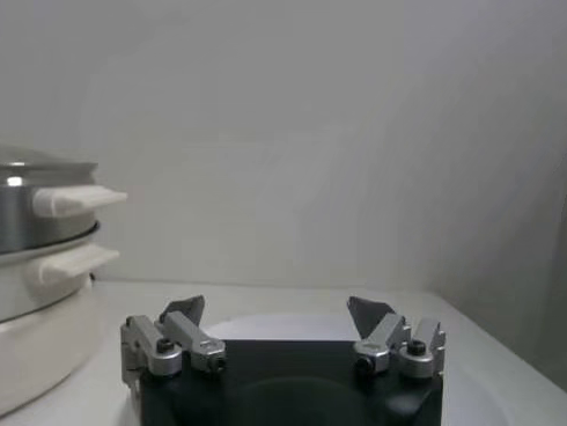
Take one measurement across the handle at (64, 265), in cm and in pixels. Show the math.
Real size ≈ 8.2 cm
Endpoints: (26, 278), (110, 250)
Size in the image = √((110 − 26)² + (278 − 250)²) = 89 px
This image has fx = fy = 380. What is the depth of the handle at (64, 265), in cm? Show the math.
Distance from the camera = focal length × real size / size in the image = 380 × 8.2 / 89 = 35.0 cm
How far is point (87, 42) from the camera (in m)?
0.63
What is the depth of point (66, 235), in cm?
35.2
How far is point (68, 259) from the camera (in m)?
0.34
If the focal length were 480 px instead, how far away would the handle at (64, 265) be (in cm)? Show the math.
Distance from the camera = focal length × real size / size in the image = 480 × 8.2 / 89 = 44.2 cm
